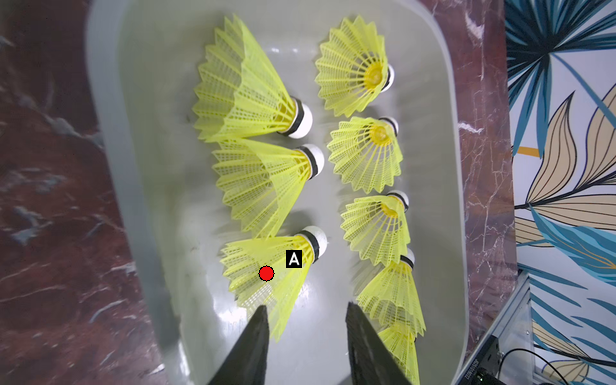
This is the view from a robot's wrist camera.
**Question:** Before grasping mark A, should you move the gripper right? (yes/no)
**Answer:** no

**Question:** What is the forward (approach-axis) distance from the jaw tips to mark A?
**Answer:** Close to 1.1 inches.

